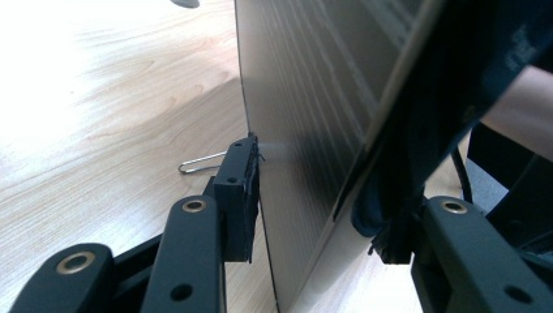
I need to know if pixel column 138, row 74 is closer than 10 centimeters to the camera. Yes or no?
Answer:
No
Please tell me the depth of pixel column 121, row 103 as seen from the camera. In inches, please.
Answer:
Approximately 11.3 inches
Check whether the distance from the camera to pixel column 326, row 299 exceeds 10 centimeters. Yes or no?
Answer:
Yes
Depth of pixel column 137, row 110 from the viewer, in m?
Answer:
Approximately 0.290 meters
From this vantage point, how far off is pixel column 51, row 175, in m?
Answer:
Approximately 0.223 meters
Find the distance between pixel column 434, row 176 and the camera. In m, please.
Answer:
Approximately 0.400 meters
